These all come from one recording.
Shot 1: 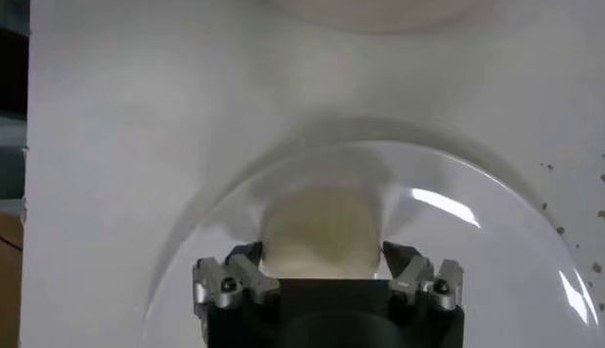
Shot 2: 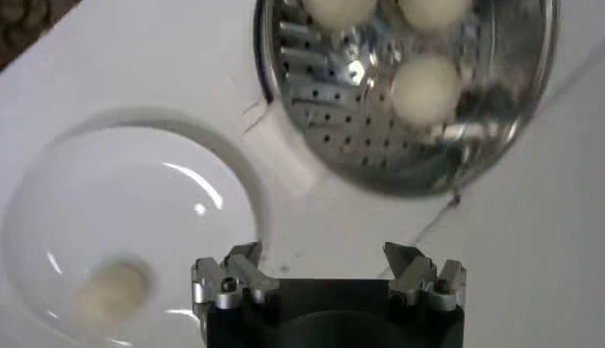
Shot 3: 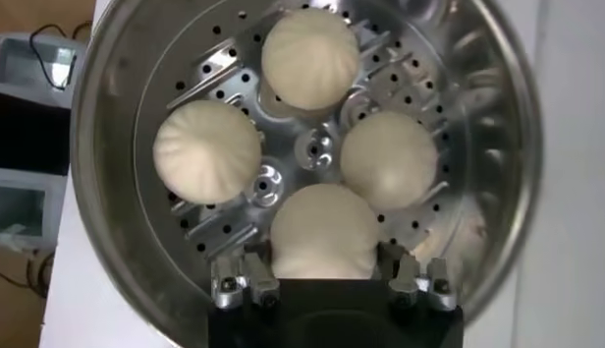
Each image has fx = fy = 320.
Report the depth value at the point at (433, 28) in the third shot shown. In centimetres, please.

Depth: 26.0 cm.

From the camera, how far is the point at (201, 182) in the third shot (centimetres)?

21.6 cm.

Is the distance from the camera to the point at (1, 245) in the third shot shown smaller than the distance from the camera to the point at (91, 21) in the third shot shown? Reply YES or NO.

YES

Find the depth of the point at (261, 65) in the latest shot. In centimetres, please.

Estimated at 26.6 cm.

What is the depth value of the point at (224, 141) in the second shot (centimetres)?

It's roughly 46.4 cm from the lens.

